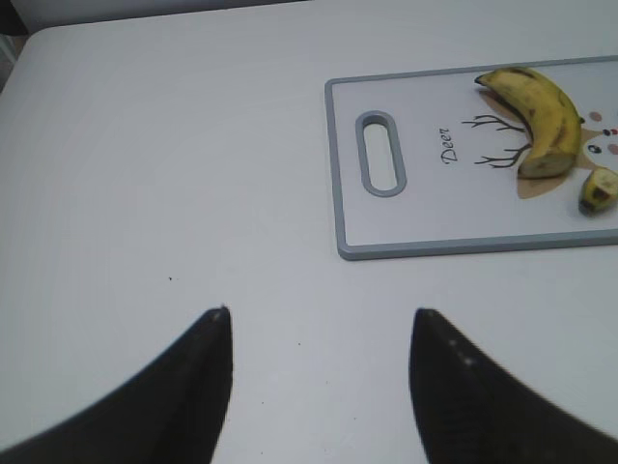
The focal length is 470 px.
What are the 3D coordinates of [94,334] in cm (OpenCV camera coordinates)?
(-17.1, 9.2, 37.6)

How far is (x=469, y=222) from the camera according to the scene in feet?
1.32

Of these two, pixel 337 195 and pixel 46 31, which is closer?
pixel 337 195

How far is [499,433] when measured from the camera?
0.229 ft

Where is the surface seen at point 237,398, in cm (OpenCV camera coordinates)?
(-5.2, 12.8, 33.7)

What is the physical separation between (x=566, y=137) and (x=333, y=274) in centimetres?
23.3

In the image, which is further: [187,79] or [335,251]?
[187,79]

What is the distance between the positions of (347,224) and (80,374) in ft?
0.79

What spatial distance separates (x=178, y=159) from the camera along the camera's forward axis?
48.1 centimetres

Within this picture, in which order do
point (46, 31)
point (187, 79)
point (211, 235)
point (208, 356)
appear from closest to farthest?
point (208, 356) < point (211, 235) < point (187, 79) < point (46, 31)

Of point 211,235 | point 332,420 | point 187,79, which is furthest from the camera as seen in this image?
point 187,79

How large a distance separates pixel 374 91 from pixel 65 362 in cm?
38.6

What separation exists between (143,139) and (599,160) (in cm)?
44.4

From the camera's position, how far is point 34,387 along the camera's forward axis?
0.36 metres

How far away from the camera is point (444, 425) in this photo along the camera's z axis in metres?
0.10

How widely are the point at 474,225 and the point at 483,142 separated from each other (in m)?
0.10

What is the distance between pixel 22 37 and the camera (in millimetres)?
651

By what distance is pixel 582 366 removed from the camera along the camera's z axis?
1.077 ft

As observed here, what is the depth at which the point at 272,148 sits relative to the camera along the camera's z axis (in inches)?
18.87

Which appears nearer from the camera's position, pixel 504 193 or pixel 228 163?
pixel 504 193

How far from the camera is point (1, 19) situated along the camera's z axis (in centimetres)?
62.1

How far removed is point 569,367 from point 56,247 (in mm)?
426

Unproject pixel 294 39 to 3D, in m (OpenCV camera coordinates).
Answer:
(-0.021, -0.220, 0.586)
